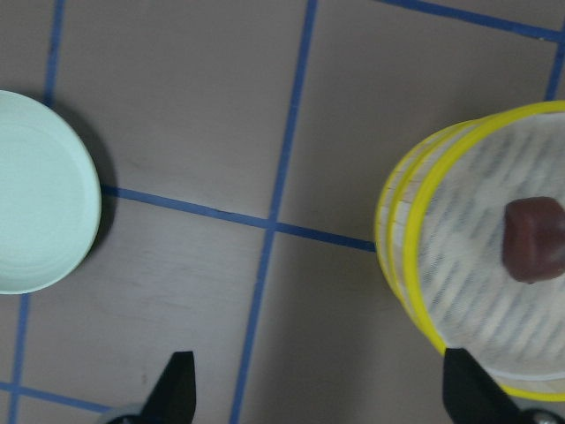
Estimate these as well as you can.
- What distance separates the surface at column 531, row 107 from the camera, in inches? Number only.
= 12
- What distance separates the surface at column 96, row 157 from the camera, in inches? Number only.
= 17
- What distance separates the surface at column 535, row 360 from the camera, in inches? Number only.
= 13
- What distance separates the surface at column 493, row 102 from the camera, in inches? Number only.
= 16
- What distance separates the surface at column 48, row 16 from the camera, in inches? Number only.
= 16
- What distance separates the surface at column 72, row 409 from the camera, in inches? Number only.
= 18
